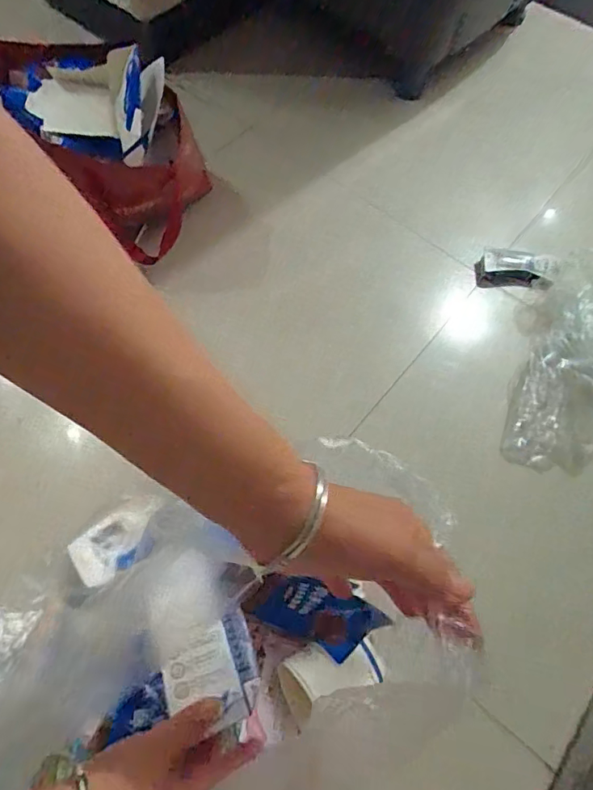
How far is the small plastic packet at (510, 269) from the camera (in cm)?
92.1
